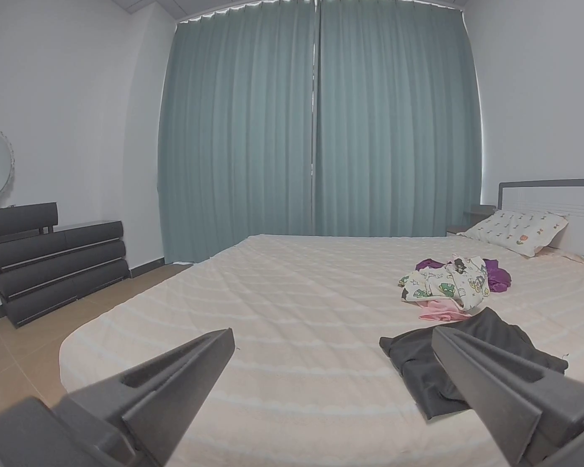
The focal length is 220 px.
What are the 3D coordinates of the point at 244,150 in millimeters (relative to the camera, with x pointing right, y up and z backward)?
(-455, 758, -1938)

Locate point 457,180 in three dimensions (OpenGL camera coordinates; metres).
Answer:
(1.529, 0.496, -1.621)

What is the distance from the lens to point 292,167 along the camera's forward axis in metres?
1.87

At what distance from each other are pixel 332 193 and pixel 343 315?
1.47 m

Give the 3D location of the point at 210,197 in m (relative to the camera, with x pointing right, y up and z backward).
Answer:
(-0.798, 0.340, -2.074)

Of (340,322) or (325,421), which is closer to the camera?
(325,421)

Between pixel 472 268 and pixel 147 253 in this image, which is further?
pixel 147 253

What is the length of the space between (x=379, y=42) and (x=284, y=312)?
2.40 metres

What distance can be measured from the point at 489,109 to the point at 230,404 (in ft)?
8.20

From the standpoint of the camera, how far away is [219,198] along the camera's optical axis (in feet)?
6.75

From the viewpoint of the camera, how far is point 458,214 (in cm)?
167.8

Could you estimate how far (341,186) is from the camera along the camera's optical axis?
1828 mm

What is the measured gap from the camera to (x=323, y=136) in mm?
1785

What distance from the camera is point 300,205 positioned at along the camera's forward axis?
6.228 feet

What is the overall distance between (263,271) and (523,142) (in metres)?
1.95

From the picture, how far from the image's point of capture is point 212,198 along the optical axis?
207.2cm

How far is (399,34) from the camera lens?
1.46m

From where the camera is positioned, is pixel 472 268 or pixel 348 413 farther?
pixel 472 268

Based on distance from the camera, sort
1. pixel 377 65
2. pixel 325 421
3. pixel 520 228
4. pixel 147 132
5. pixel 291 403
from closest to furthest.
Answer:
pixel 325 421 < pixel 291 403 < pixel 520 228 < pixel 377 65 < pixel 147 132

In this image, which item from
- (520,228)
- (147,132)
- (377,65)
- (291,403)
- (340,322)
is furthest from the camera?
(147,132)

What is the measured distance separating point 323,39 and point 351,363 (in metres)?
2.46

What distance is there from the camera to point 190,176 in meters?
2.08

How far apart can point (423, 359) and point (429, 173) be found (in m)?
1.86
